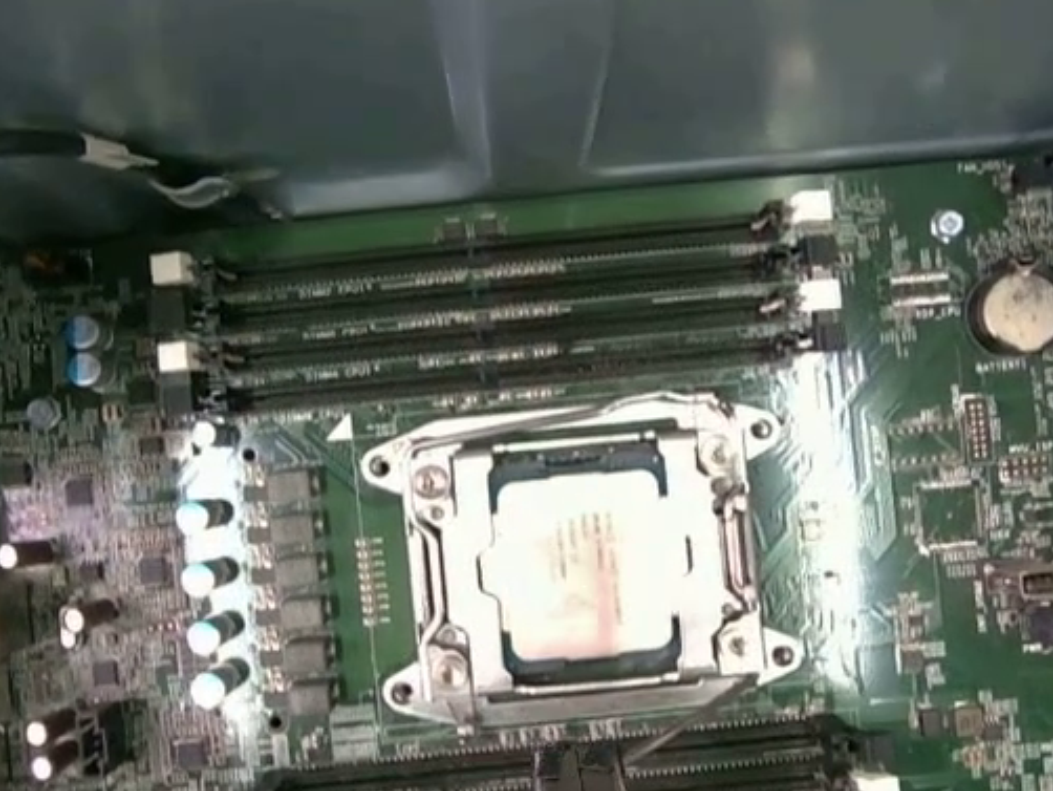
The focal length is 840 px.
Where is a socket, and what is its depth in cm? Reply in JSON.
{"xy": [431, 571], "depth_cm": 20.3}
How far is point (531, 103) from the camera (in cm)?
16.1
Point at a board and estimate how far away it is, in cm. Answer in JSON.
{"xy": [951, 508], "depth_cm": 20.9}
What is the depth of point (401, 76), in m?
0.147
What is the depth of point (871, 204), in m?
0.210
